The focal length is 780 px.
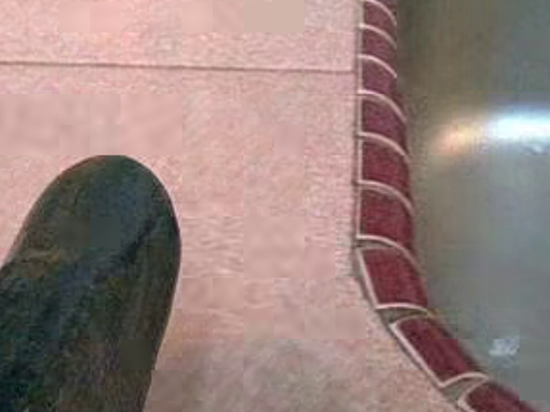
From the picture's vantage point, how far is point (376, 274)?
16.9cm

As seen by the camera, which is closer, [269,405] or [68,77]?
[269,405]

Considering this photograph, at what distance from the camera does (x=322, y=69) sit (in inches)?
9.17

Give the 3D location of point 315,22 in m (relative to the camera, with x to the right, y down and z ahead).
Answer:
(0.014, -0.061, 0.255)

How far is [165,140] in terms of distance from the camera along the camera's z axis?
0.209m

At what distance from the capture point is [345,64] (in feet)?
0.773

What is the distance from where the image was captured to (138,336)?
88 mm

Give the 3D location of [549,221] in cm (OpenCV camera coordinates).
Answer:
(14.4, 0.8, 39.5)

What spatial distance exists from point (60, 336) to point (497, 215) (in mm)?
357

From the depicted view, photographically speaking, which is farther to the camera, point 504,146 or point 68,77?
point 504,146

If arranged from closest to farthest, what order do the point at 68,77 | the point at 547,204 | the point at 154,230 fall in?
the point at 154,230 → the point at 68,77 → the point at 547,204

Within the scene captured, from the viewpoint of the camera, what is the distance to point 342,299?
0.164 metres

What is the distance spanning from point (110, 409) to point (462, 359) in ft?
0.300

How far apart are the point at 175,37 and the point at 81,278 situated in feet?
0.602

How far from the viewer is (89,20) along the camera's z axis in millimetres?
259

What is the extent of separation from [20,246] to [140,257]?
12 millimetres

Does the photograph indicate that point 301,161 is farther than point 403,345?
Yes

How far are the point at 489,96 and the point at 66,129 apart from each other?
27.1 centimetres

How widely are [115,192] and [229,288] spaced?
0.255ft

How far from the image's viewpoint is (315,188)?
19.2 cm

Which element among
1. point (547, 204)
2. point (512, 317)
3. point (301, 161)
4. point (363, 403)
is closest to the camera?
point (363, 403)

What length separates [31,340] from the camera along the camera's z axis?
6.9 centimetres

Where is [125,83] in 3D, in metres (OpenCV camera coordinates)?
(-0.043, -0.036, 0.231)
